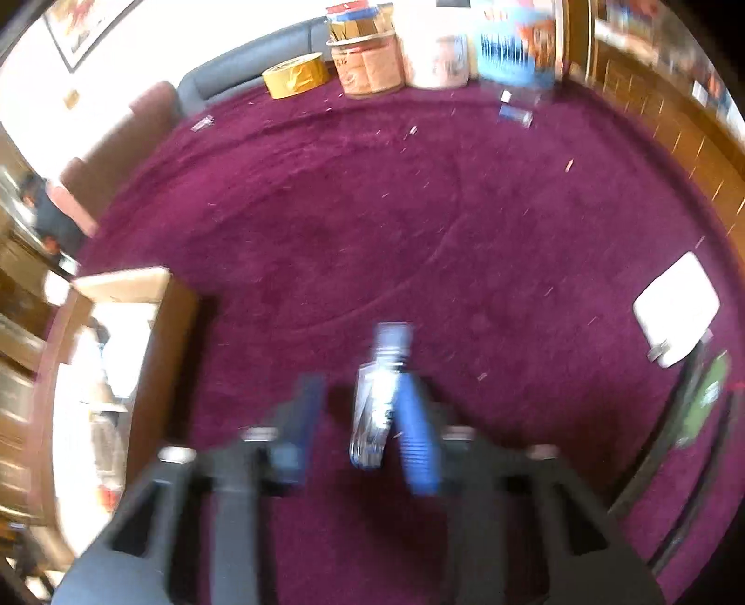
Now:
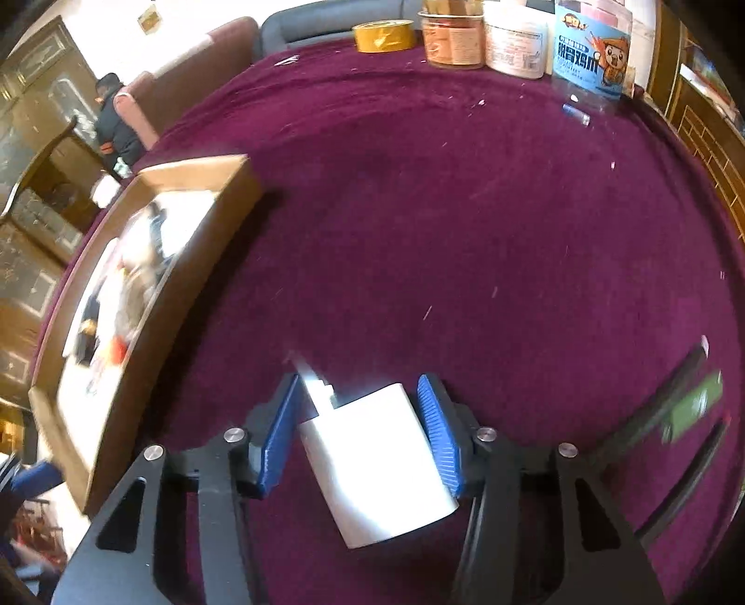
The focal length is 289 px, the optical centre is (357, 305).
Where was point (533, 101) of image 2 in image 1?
[468, 113]
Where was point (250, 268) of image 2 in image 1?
[208, 394]
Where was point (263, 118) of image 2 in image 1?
[187, 199]
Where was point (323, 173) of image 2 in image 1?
[259, 261]
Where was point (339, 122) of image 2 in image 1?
[264, 190]
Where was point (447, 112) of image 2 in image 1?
[379, 150]
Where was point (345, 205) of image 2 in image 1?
[291, 298]
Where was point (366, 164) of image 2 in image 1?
[303, 238]
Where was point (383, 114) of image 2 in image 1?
[310, 170]
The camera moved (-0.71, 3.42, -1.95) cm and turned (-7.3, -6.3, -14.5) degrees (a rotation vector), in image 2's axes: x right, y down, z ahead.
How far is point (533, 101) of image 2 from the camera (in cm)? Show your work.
Same point in image 1: (468, 113)
Lens distortion: too large to triangulate
Estimated depth ≈ 20.3 cm
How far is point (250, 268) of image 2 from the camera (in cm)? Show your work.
Same point in image 1: (208, 394)
Lens distortion: too large to triangulate
Estimated depth ≈ 17.4 cm
